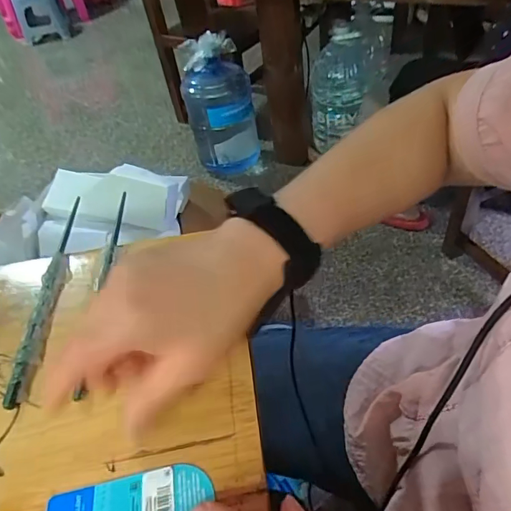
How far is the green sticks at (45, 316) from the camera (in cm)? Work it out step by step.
Edges: (80, 199), (11, 409)
Real size ≈ 18.9 cm
Size in the image = sqrt((80 - 11)^2 + (409 - 199)^2) = 221 px
Focal length ≈ 430 px
Distance = focal length * real size / size in the image = 430 * 18.9 / 221 = 36.8 cm
